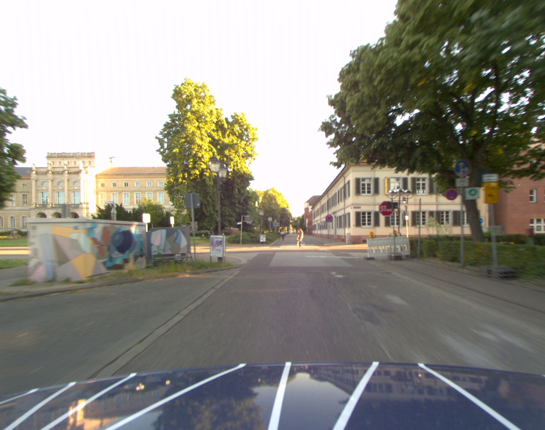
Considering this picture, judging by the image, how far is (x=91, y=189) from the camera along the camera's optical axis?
7544 centimetres

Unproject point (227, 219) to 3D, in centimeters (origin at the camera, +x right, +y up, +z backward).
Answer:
(-605, -65, -3639)

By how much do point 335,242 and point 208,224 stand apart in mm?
16952

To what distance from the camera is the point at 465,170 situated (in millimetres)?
8765

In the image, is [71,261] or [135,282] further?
[135,282]

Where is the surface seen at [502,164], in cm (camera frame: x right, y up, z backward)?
(978, 214, -1052)

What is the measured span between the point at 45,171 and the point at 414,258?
304 ft

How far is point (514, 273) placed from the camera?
686 cm

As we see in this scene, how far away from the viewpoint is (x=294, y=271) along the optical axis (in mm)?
10233

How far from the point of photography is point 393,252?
13.0 meters

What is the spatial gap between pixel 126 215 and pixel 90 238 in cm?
3193

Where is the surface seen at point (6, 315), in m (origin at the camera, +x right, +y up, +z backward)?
(-5.08, -1.95, -5.17)

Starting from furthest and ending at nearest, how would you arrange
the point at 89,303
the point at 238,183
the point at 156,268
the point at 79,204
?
1. the point at 79,204
2. the point at 238,183
3. the point at 156,268
4. the point at 89,303

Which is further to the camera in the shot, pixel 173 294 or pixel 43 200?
pixel 43 200

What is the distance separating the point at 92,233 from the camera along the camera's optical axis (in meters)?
7.56

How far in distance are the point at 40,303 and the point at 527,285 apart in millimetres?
11903

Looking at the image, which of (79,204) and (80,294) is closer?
(80,294)

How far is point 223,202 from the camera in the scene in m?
36.6

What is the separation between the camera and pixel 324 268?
11043 millimetres

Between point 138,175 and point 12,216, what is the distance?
123 ft

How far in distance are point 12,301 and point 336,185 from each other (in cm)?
3462

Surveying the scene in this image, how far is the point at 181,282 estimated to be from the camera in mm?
8230

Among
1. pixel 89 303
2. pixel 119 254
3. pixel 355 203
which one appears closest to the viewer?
pixel 89 303
